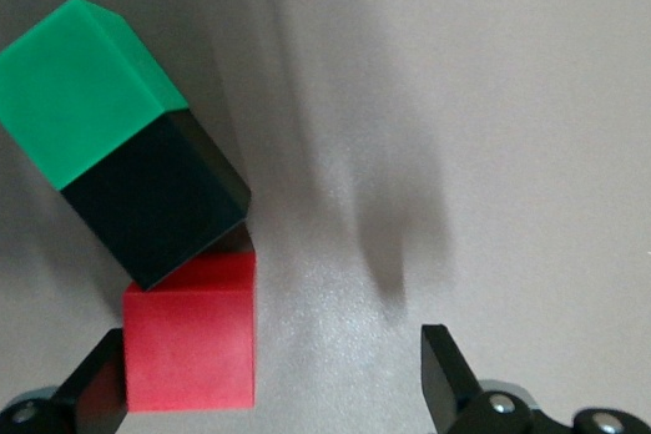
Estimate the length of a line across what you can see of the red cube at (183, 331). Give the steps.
Physical size ≈ 3.5 cm
Endpoints: (124, 333), (255, 329)
Apparent size = √((255 − 124)² + (333 − 329)²) = 131 px
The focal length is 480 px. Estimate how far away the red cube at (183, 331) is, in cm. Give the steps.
Depth = focal length × physical size ÷ apparent size = 480 × 3.5 ÷ 131 = 12.8 cm
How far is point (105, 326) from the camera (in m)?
0.161
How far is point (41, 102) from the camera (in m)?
0.117
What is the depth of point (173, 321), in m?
0.128
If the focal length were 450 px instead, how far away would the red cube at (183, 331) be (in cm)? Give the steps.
Depth = focal length × physical size ÷ apparent size = 450 × 3.5 ÷ 131 = 12.0 cm
